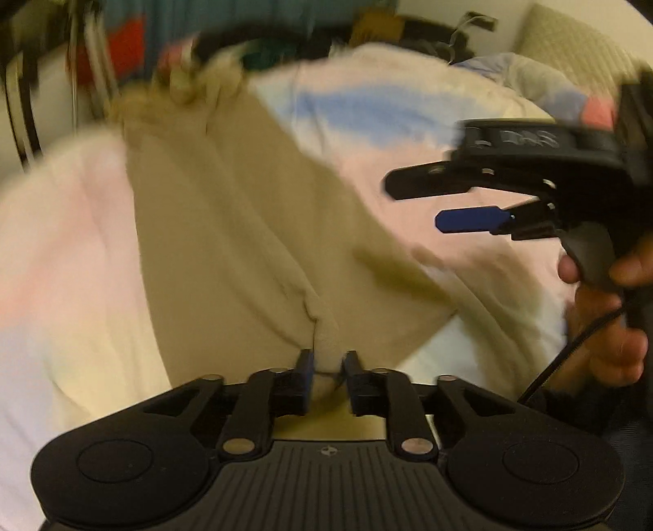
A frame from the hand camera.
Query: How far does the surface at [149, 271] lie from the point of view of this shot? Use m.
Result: Approx. 0.232 meters.
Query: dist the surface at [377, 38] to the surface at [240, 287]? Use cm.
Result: Approx. 171.3 centimeters.
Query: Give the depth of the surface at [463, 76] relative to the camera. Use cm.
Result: Approx. 66.3 centimeters.
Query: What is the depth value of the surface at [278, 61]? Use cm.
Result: Approx. 101.9 centimeters.
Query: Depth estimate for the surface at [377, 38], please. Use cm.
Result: Approx. 122.3 centimeters.
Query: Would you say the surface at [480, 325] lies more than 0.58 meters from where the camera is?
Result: No.
